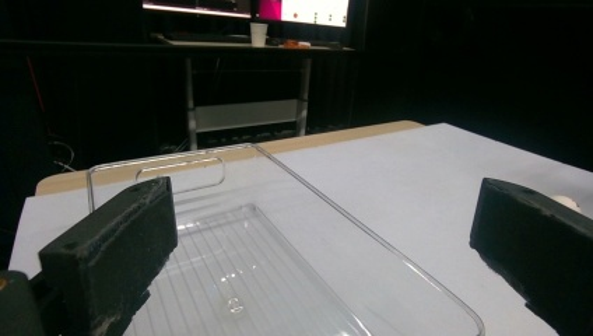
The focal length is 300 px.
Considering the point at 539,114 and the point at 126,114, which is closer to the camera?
the point at 539,114

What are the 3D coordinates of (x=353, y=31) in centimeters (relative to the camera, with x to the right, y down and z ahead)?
(29.9, -72.2, 160.0)

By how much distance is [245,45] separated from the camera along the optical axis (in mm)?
1334

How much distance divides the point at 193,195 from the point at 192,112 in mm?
1395

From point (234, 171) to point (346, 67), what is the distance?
2587 millimetres

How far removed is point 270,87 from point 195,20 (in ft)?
2.240

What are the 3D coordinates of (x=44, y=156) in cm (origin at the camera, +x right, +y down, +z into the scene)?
(-94.1, -4.5, 112.2)

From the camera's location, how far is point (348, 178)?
0.459m

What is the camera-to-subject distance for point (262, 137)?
2466 mm

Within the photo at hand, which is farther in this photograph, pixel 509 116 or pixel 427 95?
pixel 427 95

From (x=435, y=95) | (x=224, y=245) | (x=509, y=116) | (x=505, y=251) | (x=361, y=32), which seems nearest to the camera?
(x=505, y=251)

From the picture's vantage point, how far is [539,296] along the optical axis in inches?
2.68

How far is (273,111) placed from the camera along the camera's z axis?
212.5cm

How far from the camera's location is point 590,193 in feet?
1.527

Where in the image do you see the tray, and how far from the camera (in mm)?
(350, 224), 354 mm

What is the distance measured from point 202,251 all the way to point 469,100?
941 mm

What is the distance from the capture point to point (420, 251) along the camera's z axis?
1.052 feet

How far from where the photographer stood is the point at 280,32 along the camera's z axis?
1720 mm
